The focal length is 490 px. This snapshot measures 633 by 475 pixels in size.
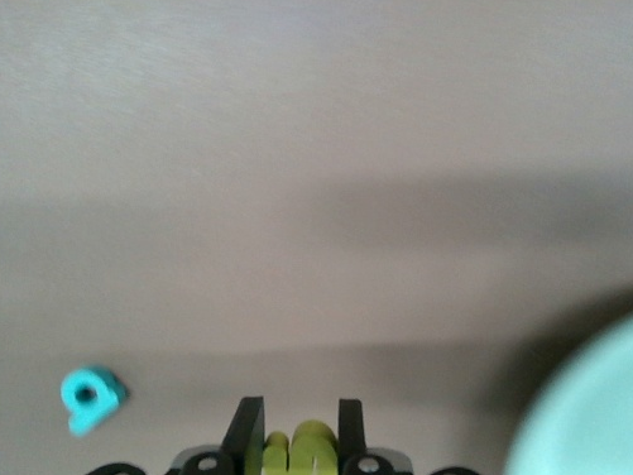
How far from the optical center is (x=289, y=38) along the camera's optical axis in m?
0.195

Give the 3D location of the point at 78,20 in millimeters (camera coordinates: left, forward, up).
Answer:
(95, 201, 87)

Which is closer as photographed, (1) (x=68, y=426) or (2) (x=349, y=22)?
(2) (x=349, y=22)

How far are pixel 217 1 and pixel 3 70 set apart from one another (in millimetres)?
95

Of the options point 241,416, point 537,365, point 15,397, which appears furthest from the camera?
point 15,397

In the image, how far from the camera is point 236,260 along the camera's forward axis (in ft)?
0.715

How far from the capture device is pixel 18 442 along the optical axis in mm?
251

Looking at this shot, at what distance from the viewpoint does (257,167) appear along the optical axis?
20.8cm

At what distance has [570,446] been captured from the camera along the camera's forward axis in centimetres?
21.8

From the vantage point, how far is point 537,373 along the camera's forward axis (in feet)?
0.710

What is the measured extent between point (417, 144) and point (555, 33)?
0.218ft

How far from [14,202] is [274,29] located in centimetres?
13.8

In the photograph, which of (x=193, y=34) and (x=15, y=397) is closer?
(x=193, y=34)

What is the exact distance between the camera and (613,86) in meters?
0.188

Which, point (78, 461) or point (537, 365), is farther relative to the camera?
point (78, 461)

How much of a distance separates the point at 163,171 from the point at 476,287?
0.144 m

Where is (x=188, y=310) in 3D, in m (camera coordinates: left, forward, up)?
(0.058, 0.225, -0.033)

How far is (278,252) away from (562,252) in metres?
0.122

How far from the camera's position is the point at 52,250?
22.5cm

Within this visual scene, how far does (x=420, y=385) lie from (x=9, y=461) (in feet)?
0.703

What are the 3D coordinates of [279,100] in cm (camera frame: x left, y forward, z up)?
(1.5, 20.1, 5.6)

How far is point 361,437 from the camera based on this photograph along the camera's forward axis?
0.130 m

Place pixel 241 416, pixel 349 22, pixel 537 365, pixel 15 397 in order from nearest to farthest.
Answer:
1. pixel 241 416
2. pixel 349 22
3. pixel 537 365
4. pixel 15 397
